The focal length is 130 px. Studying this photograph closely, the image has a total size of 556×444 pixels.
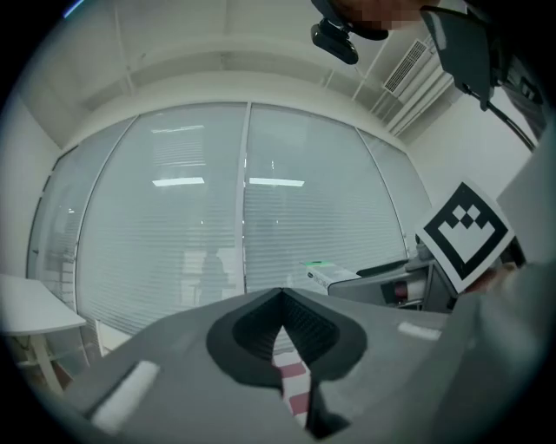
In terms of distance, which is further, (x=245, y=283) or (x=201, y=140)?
(x=201, y=140)

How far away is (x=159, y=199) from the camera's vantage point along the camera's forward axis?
0.471 m

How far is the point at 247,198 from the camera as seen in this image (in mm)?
569

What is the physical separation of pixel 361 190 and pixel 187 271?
39.80 inches

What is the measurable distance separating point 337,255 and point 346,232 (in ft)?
0.427

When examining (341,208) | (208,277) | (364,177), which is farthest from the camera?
(364,177)

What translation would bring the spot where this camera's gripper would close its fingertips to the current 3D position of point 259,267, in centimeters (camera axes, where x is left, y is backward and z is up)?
(8.5, -37.6, -12.1)

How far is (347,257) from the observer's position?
1.880 ft

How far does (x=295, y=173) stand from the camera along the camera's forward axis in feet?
2.200

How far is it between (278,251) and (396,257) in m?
0.750

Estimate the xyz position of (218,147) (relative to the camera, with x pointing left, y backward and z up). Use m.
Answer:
(0.335, -0.627, 0.412)

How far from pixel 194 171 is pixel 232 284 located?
549 millimetres

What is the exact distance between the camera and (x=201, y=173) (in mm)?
556

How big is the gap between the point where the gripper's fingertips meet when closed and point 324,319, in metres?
0.055

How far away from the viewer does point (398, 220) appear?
0.746 m

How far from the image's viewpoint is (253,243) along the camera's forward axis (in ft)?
1.680

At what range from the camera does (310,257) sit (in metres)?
0.540

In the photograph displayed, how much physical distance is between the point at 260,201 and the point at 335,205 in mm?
391

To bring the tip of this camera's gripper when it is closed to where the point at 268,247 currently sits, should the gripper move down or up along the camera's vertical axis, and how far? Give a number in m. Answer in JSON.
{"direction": "down", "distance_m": 0.048}

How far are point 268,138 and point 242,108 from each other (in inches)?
16.56

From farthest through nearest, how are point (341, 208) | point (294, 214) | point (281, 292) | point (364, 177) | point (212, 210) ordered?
1. point (364, 177)
2. point (341, 208)
3. point (294, 214)
4. point (212, 210)
5. point (281, 292)

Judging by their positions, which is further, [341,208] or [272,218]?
[341,208]

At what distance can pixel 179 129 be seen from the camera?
622 mm

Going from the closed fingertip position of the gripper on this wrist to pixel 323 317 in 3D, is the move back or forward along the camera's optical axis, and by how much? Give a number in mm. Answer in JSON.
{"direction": "back", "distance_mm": 52}

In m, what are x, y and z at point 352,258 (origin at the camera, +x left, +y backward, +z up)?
(-0.353, -0.576, -0.178)

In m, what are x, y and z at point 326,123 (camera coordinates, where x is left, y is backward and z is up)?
(-0.406, -0.945, 0.863)

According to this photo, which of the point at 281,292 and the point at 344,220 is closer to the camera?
the point at 281,292
